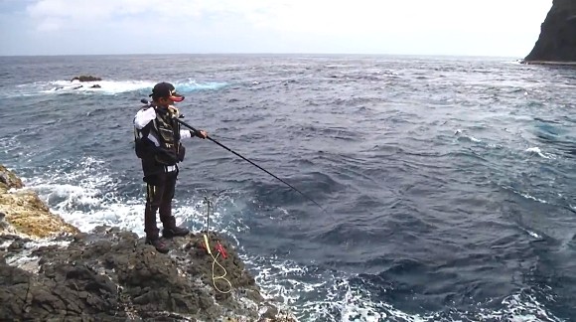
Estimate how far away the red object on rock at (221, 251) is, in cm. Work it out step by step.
Opposite edges: (216, 242), (226, 257)
True span: about 29.3 cm
Span in the image = sqrt((226 - 216)^2 + (257 - 242)^2) = 18 px
Focal length: about 420 px
Depth = focal length * true span / span in the image = 420 * 29.3 / 18 = 683.7 cm
